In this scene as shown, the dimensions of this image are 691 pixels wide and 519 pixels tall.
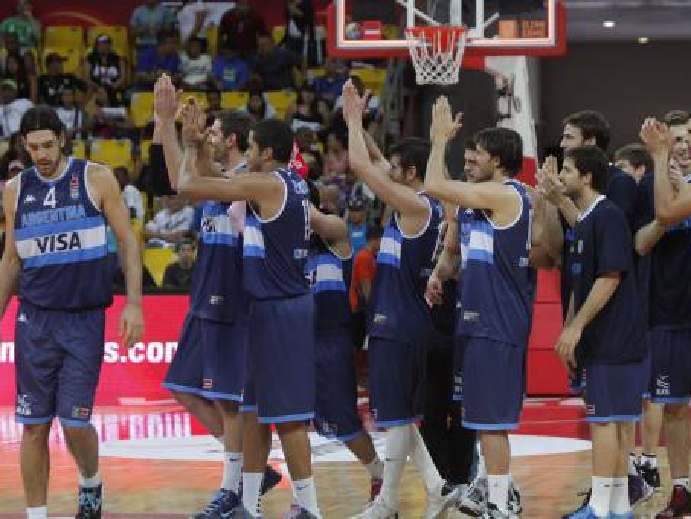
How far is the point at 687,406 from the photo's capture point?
9423 mm

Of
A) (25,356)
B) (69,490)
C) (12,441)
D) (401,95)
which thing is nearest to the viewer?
(25,356)

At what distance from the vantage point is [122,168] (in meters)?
20.4

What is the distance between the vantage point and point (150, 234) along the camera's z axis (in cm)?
2008

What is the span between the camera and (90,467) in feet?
28.2

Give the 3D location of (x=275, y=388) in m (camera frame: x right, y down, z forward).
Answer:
(-0.39, 0.71, 8.71)

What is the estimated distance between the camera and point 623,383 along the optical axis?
8662 mm

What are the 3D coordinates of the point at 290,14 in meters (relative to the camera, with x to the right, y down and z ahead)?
(-0.84, -3.73, 24.14)

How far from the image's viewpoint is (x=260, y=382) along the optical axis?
344 inches

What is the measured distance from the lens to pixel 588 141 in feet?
31.0

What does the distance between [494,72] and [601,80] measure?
485 inches

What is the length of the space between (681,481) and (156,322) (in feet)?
28.9

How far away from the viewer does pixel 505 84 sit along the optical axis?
58.3 feet

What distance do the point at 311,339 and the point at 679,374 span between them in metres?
2.22

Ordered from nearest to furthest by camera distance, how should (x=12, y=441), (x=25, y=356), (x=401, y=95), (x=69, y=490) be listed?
1. (x=25, y=356)
2. (x=69, y=490)
3. (x=12, y=441)
4. (x=401, y=95)

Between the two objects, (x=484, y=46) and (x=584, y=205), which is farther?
(x=484, y=46)

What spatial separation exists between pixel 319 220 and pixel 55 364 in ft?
6.16

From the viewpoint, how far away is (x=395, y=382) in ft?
30.5

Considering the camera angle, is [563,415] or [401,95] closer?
[563,415]

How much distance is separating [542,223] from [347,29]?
7.27 metres

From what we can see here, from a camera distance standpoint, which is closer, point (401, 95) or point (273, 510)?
point (273, 510)

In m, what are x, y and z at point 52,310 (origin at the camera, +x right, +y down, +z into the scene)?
(-1.56, 0.27, 8.46)

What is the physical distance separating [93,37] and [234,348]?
672 inches
